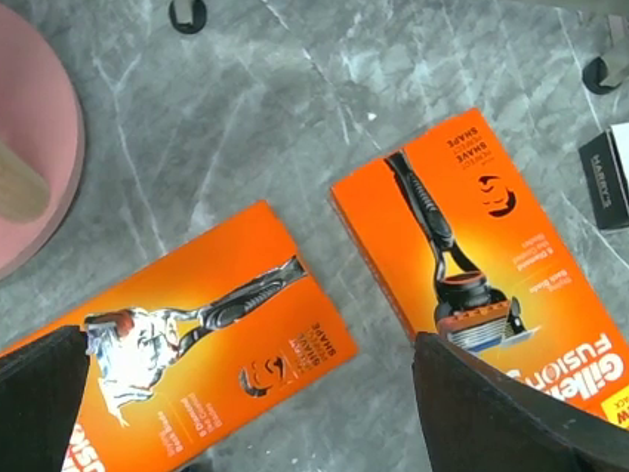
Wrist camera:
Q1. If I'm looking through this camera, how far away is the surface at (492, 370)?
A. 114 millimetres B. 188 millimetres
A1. A

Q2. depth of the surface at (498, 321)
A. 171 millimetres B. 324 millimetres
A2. B

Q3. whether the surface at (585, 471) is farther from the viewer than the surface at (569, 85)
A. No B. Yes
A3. A

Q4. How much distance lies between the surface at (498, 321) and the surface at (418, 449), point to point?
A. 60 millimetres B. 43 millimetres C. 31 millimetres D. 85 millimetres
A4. D

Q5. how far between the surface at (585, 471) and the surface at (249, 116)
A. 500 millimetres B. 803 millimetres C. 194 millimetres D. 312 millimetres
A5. D

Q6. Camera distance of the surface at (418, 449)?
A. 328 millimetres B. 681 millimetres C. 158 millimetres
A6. A

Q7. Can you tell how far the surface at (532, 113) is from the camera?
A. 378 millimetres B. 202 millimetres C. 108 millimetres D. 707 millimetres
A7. A

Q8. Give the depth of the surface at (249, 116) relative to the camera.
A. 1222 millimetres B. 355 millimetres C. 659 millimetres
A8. B

